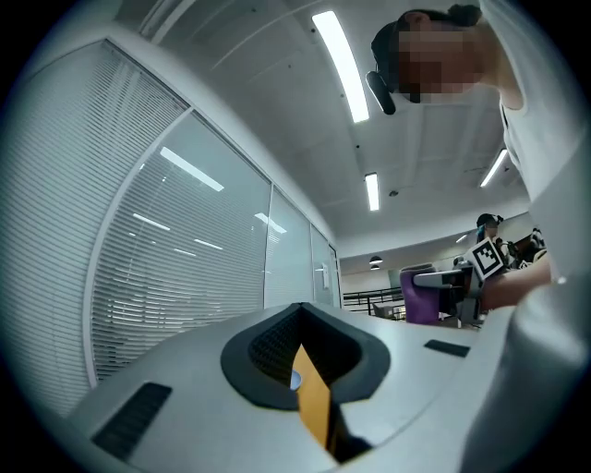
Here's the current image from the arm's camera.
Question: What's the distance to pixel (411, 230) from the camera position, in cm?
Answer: 345.1 cm

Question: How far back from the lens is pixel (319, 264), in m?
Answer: 2.526 m

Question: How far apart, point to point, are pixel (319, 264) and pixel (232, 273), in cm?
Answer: 186.1 cm

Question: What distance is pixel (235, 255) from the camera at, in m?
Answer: 0.960 m

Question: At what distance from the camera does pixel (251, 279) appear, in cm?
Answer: 104.5 cm

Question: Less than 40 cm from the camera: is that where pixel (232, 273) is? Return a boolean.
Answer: false

